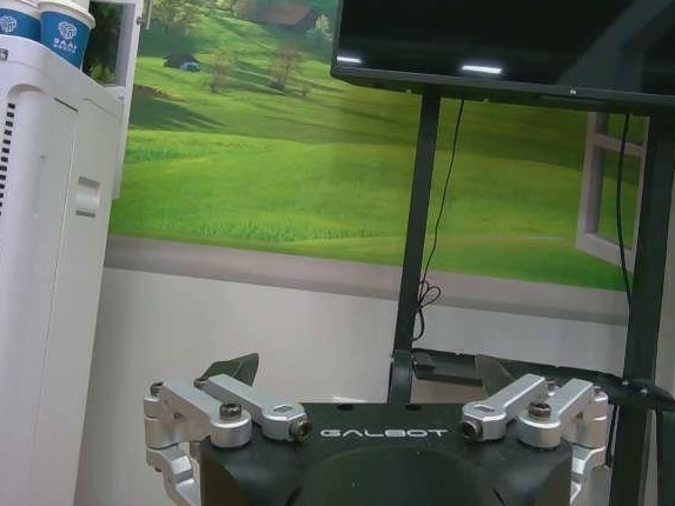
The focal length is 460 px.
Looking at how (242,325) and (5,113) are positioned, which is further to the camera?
(242,325)

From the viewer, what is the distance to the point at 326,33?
1.165m

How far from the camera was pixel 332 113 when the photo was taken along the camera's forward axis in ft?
3.820

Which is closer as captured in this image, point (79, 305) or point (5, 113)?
point (5, 113)

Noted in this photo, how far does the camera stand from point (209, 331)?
1170 millimetres

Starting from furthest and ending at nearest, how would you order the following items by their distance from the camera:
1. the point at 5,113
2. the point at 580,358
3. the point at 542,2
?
the point at 580,358 → the point at 542,2 → the point at 5,113

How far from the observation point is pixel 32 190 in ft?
2.422

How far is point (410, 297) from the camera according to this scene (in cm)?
102.0

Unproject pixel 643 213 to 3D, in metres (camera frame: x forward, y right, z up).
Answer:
(1.004, 0.679, 0.088)

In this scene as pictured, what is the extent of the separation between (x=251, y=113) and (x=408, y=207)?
1.519ft

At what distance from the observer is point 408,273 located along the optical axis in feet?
3.358

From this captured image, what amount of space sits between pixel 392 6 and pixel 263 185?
50.6 cm

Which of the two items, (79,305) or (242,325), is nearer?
(79,305)

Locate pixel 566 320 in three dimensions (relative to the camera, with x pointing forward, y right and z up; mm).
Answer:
(1123, 565, -168)

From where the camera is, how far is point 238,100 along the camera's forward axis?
1.178 meters

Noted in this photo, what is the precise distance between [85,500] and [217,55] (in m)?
1.192

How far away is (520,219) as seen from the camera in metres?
1.134

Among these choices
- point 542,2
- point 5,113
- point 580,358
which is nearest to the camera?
point 5,113

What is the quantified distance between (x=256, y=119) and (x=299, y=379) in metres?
0.667

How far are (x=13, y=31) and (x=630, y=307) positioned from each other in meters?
1.351

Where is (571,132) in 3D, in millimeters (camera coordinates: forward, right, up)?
(1133, 583, 301)

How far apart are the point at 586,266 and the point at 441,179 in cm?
41.8

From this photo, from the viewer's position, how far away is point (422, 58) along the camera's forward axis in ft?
2.999
